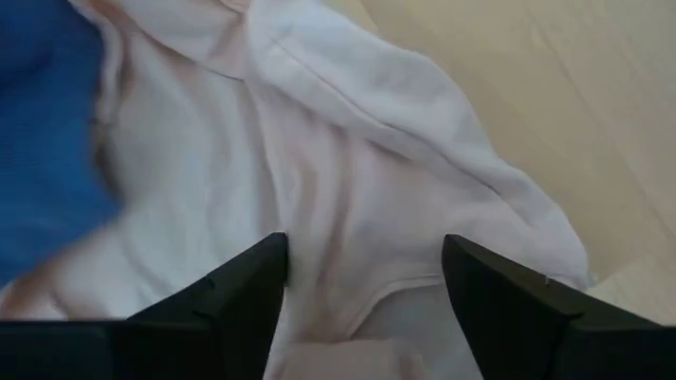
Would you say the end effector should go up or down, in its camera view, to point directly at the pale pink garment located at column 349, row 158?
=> up
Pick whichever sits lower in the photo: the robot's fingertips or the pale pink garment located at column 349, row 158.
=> the robot's fingertips
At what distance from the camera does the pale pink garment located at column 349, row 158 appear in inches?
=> 4 inches
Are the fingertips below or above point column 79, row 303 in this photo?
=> above
